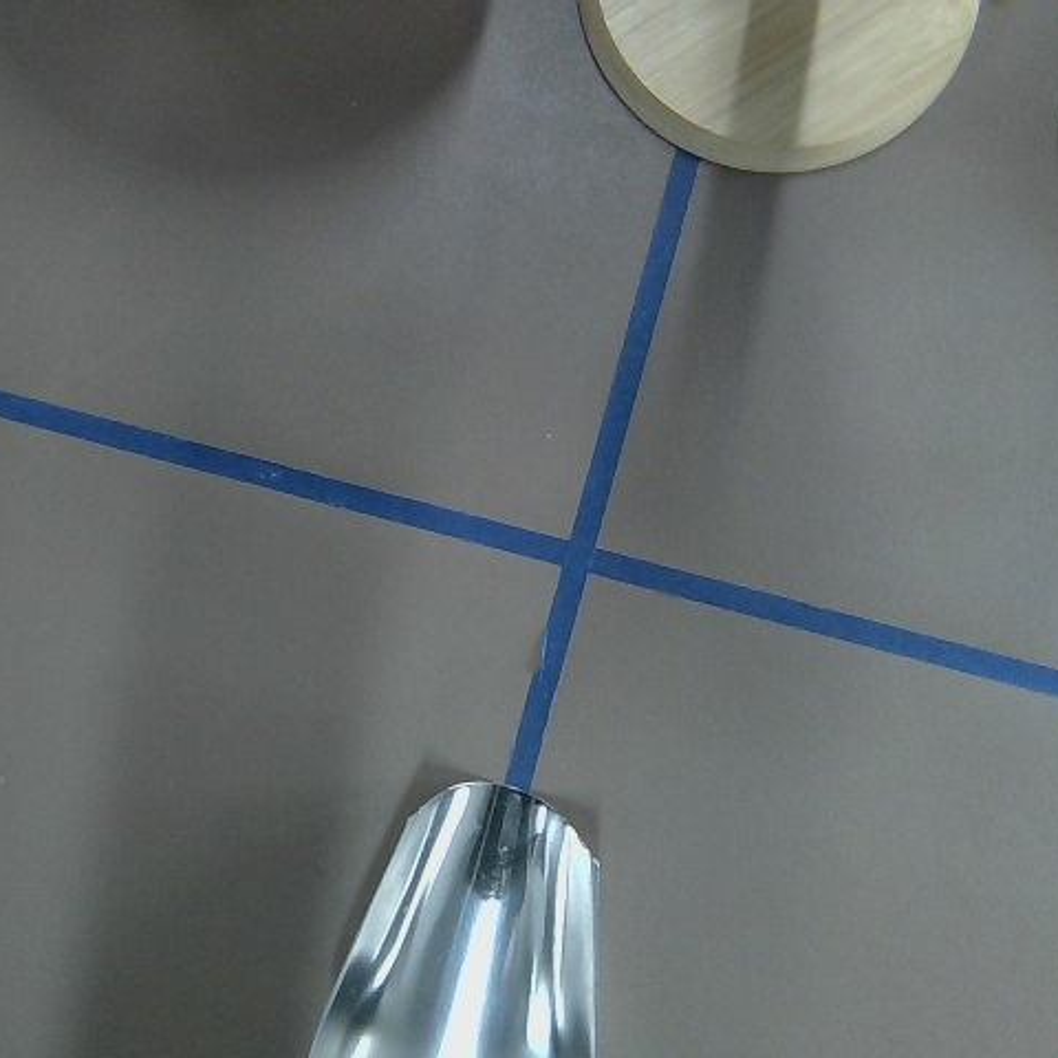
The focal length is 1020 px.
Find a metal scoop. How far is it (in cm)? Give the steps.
Location: (468, 964)
Endpoints: (364, 920), (596, 920)
Size in the image = 596 − 364 = 232 px
Real size ≈ 8.3 cm
Distance = focal length × real size / size in the image = 1020 × 8.3 / 232 = 36.5 cm
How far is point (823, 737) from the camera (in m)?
0.381
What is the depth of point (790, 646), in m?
0.382
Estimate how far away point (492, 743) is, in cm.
38.1
